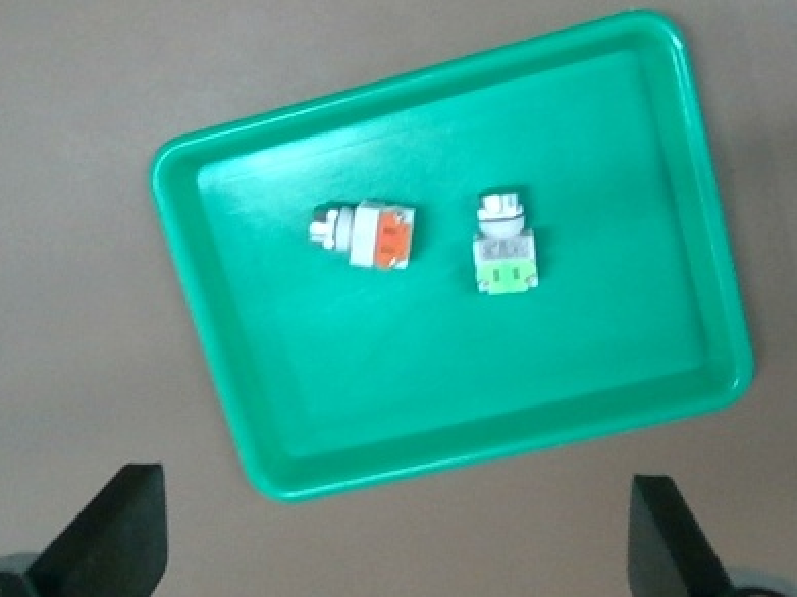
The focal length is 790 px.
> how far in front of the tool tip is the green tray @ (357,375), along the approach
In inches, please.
14.3 in.
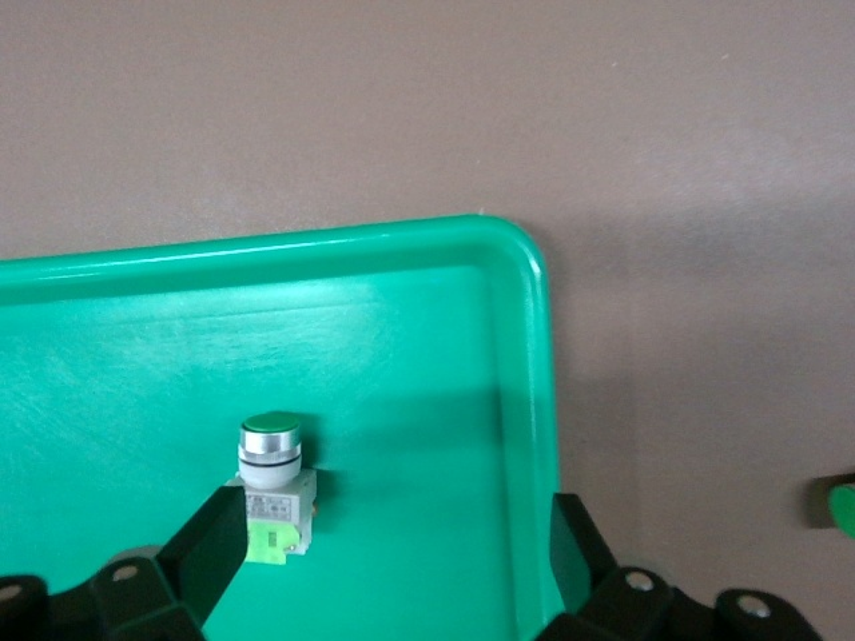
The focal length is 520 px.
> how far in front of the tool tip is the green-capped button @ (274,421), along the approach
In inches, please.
3.1 in.
